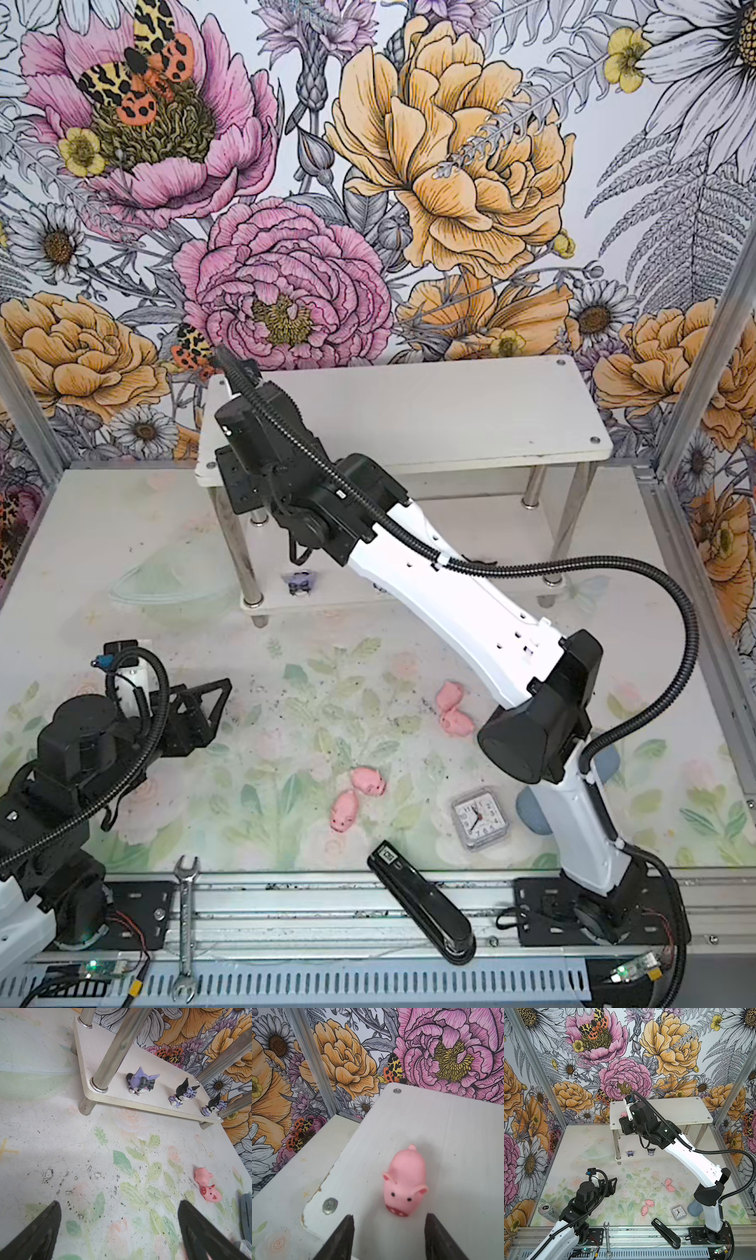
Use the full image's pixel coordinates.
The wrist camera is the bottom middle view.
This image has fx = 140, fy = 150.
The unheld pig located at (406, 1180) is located 28 millimetres from the end effector's fingertips.
